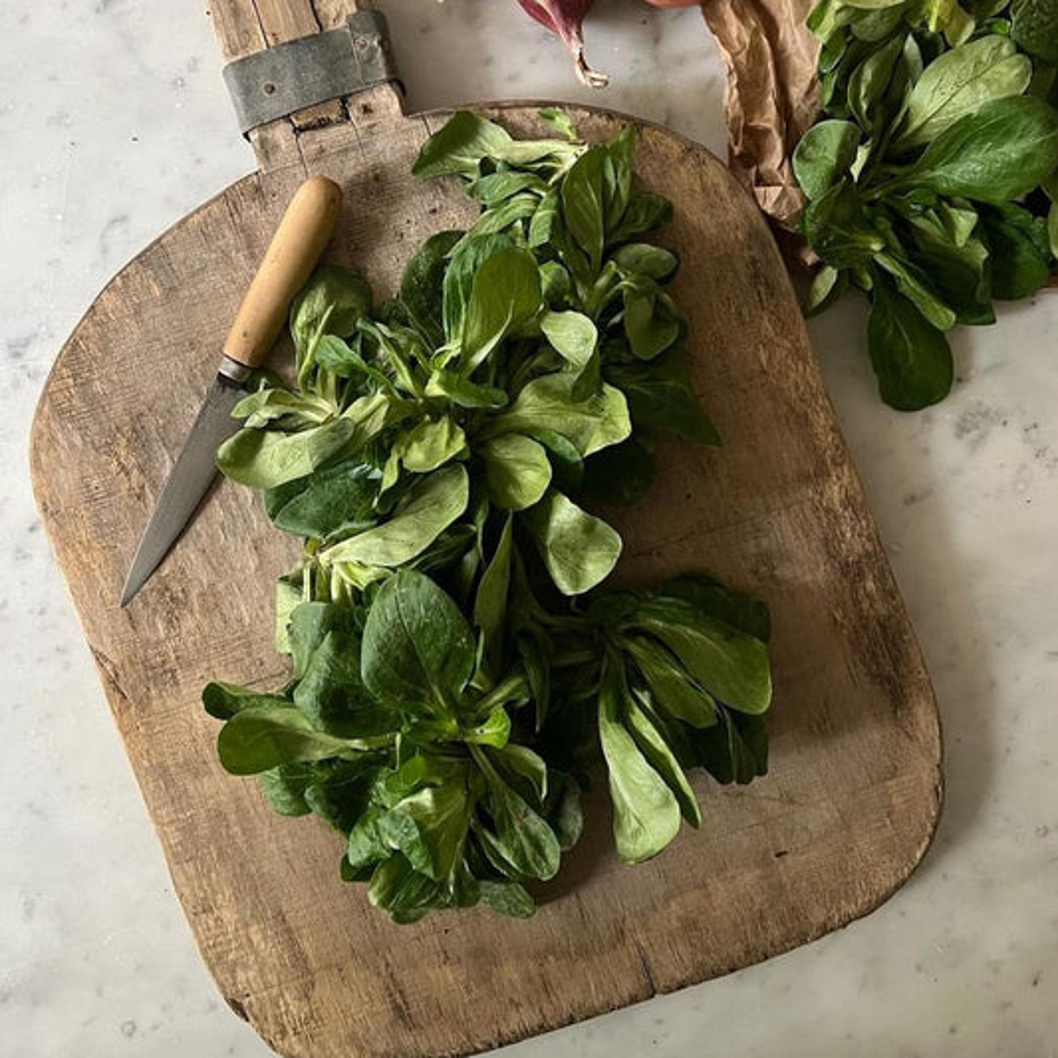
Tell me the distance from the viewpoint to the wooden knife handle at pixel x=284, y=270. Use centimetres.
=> Its depth is about 81 cm.
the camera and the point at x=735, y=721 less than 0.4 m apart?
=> No
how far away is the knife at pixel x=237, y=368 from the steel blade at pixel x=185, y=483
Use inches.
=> It comes to 2 in.
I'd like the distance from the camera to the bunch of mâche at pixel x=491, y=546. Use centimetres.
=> The camera is 77 cm from the bunch of mâche at pixel x=491, y=546.
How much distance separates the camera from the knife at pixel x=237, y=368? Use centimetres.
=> That's 81 cm.
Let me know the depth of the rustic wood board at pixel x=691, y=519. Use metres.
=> The rustic wood board at pixel x=691, y=519 sits about 0.83 m away.
